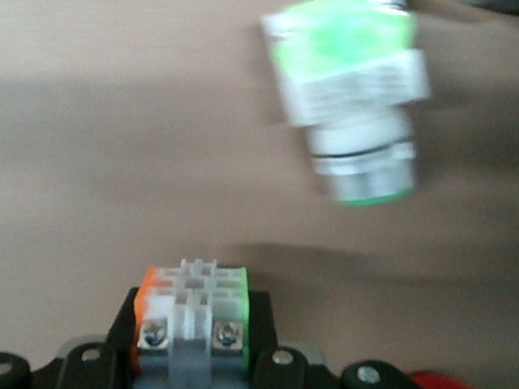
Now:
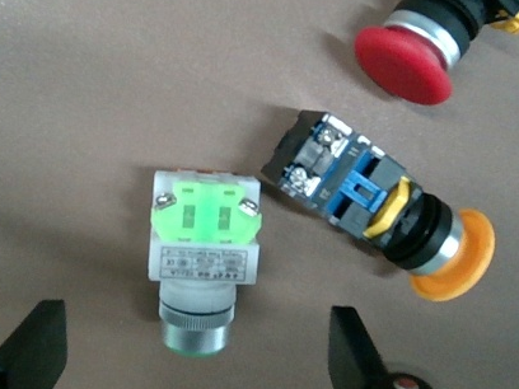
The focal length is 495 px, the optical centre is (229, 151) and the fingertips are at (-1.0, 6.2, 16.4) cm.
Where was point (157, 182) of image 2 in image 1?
[268, 21]
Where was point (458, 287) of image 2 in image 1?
out of view
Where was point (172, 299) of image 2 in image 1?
[333, 145]
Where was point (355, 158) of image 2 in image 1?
out of view
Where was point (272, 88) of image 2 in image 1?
out of view
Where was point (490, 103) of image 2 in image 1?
out of view
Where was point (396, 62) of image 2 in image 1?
out of view
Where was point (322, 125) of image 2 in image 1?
out of view
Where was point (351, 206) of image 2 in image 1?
out of view
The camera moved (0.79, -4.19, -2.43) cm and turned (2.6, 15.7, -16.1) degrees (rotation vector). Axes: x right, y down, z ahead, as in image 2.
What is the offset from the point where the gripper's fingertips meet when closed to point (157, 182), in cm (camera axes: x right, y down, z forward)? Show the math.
Match in image 1: (268, 21)
Lens distortion: small
Without the rotation = (268, 21) rotated by (-2.6, -15.7, 16.1) degrees = (165, 41)
Parallax in y = 41 - 182 = -141 px
Pixels from centre = 41 - 151 = -110 px
Depth = (focal length · move down - pixels from centre · move ahead) / parallax = (495 · (-4.19) - (-110) · (-2.43)) / (-141) = (-2074.05 - 267.3) / (-141) = -2341.35 / (-141) = 16.6 cm
Right of the camera = (x - centre x) · depth / focal length = (157 - 229) · 16.6 / 495 = -2.4 cm
Down from the camera = (y - centre y) · depth / focal length = (182 - 151) · 16.6 / 495 = 1.0 cm
Offset = (right, down, depth) - fingertips = (-2.4, 1.0, 16.6) - (-1.0, 6.2, 16.4) = (-1.4, -5.2, 0.2) cm
Between the fingers? no
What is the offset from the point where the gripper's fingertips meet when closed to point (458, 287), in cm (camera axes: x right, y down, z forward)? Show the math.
Match in image 1: out of view, so can't triangulate
Depth by eye ≈ 17.3 cm
Right of the camera = (x - centre x) · depth / focal length = (458 - 229) · 17.3 / 495 = 8.0 cm
Down from the camera = (y - centre y) · depth / focal length = (287 - 151) · 17.3 / 495 = 4.8 cm
Offset = (right, down, depth) - fingertips = (8.0, 4.8, 17.3) - (-1.0, 6.2, 16.4) = (9.0, -1.4, 0.9) cm
Between the fingers? no
